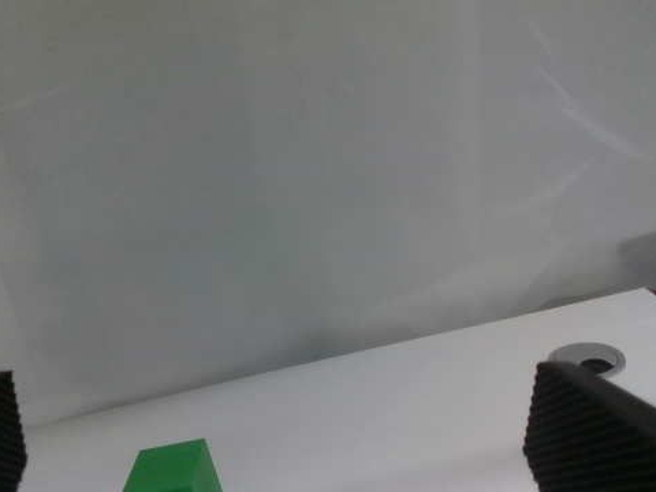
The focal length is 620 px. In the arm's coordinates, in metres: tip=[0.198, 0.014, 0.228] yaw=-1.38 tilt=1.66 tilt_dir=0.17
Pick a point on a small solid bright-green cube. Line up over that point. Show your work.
Small solid bright-green cube: at (171, 469)
Going straight down, the gripper lands: below the image
Error right in the image ≈ -0.106 m
Error up in the image ≈ 0.255 m
Image right, in the arm's axes = (cos(yaw), sin(yaw)) = (cos(-1.38), sin(-1.38)) = (0.190, -0.982)
Image up, in the arm's axes = (-sin(yaw), cos(yaw)) = (0.982, 0.190)
Move = error right × image right + error up × image up = -0.106 × (0.190, -0.982) + 0.255 × (0.982, 0.190) = (0.230, 0.153) m
New position = tip + move = (0.198, 0.014) + (0.230, 0.153) = (0.428, 0.167) m
Distance to move = √(0.230² + 0.153²) = 0.276 m
Lined up before the move (within 0.02 m)? 0.276 ≥ 0.02, so no
